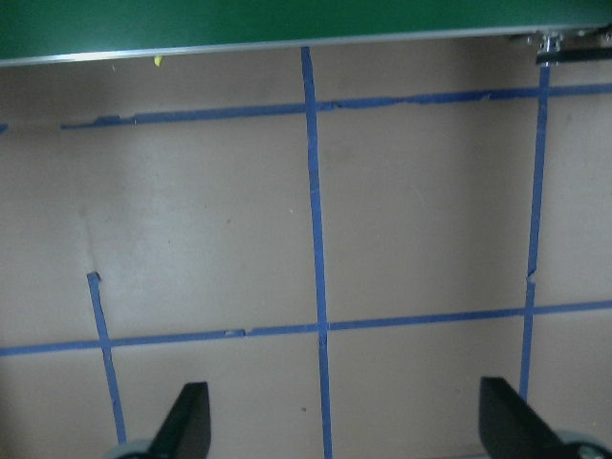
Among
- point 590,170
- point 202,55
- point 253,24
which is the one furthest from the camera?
point 590,170

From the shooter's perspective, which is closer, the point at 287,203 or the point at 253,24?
the point at 253,24

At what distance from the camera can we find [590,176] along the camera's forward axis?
0.48 metres

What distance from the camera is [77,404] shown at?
51.8 cm

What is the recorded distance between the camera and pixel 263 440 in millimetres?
540

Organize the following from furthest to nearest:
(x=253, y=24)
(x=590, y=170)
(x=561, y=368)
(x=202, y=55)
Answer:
(x=561, y=368) > (x=590, y=170) > (x=202, y=55) > (x=253, y=24)

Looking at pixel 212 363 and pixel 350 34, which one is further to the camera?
pixel 212 363

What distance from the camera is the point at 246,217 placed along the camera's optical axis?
0.47 metres

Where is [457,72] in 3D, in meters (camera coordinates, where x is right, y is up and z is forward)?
(0.149, 0.158, 0.445)

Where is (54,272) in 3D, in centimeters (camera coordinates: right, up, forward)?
(-27.7, -4.7, 47.8)

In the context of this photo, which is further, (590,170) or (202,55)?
(590,170)

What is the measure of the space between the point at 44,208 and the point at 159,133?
0.15 metres

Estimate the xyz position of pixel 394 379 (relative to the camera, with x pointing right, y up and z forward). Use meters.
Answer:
(0.101, -0.179, 0.527)

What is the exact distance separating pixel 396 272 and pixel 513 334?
16.3 cm

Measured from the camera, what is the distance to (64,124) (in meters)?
0.44

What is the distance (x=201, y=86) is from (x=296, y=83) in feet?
0.31

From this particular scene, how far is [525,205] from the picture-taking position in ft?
1.58

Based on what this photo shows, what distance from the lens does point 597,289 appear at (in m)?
0.51

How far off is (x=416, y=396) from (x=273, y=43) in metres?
0.42

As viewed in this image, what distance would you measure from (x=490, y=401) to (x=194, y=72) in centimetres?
40.0

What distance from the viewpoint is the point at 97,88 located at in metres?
0.43

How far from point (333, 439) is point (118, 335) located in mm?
285

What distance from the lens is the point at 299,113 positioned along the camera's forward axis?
448mm
